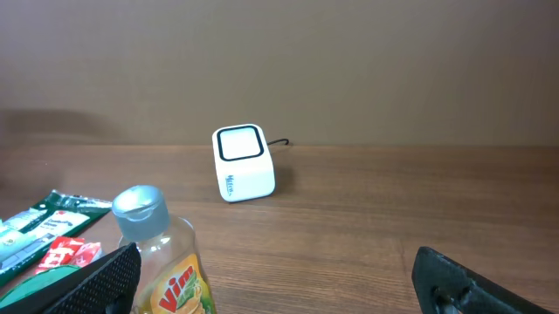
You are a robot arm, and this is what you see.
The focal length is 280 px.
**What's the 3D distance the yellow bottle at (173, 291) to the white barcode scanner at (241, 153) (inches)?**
11.2 inches

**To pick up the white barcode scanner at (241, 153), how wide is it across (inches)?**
3.5 inches

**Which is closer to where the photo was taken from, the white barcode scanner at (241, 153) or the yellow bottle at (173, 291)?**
the yellow bottle

